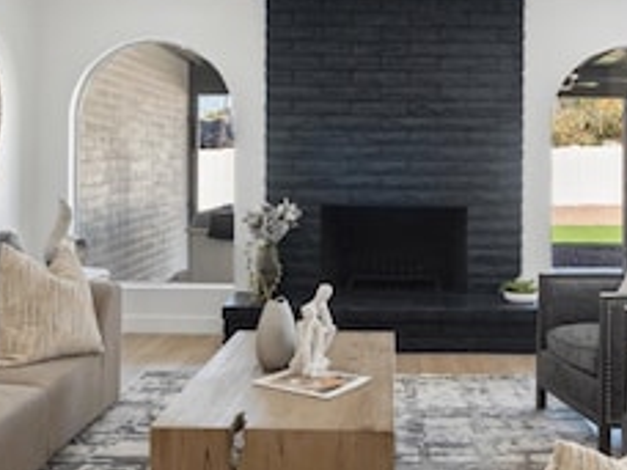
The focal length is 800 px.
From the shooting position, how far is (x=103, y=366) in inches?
156

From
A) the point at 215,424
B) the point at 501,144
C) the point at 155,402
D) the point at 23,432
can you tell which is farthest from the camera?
the point at 501,144

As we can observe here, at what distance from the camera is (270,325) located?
322 centimetres

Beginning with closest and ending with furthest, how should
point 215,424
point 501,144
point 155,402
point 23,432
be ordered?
point 215,424 → point 23,432 → point 155,402 → point 501,144

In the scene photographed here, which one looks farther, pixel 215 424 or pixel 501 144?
pixel 501 144

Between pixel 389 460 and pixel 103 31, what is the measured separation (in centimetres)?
436

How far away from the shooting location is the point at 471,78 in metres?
5.62

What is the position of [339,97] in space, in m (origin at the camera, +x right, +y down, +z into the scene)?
(0.21, -1.00, 5.73)

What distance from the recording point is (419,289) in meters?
5.79

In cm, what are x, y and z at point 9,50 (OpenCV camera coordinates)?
(-198, -125, 549)

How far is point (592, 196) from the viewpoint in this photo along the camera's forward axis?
626 centimetres

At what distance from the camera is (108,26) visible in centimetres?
589

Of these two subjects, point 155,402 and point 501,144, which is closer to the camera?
point 155,402

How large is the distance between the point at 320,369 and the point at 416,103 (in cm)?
302

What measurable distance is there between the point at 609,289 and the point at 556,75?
2.29 meters

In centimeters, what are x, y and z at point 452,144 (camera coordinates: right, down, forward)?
(102, -67, 568)

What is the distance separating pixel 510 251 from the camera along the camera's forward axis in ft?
18.7

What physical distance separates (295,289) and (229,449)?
3.25 metres

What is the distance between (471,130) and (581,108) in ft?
3.69

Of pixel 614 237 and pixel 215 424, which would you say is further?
pixel 614 237

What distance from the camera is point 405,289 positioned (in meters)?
5.78

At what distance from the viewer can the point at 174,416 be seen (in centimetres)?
271

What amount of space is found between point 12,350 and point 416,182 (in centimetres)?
305
